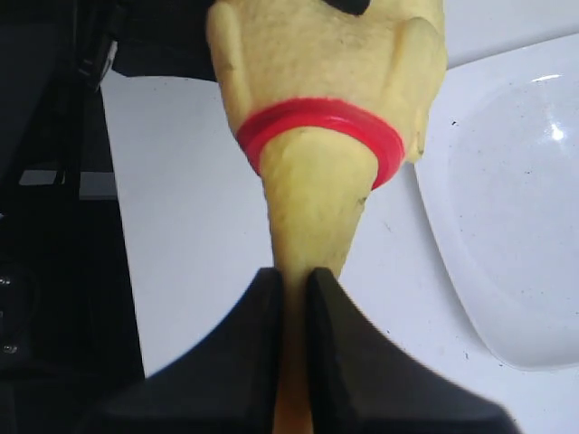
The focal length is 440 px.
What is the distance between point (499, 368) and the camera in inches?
13.08

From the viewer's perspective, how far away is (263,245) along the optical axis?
36.4 cm

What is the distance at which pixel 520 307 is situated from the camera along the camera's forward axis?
1.099 ft

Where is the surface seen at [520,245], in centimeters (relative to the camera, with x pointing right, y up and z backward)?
(17.8, -3.6, -34.4)

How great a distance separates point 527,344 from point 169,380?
338mm

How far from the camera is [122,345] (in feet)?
1.379

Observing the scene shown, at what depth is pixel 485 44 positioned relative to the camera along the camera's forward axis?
1.235 feet

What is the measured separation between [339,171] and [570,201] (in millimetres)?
295

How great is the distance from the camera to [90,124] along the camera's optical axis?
55.9 cm

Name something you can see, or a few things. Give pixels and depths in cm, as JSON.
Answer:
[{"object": "red collar", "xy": [316, 123], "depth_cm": 13.1}, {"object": "plate", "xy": [507, 217], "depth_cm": 34.9}]

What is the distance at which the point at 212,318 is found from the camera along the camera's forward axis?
357mm

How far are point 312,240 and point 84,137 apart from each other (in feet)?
1.662

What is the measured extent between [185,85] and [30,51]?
0.159m

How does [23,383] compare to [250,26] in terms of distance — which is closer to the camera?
[250,26]

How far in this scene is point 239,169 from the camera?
1.236 feet

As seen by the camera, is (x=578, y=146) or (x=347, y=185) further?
(x=578, y=146)

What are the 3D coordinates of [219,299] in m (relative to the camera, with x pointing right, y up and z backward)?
(-0.056, -0.081, -0.359)

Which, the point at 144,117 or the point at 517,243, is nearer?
the point at 517,243
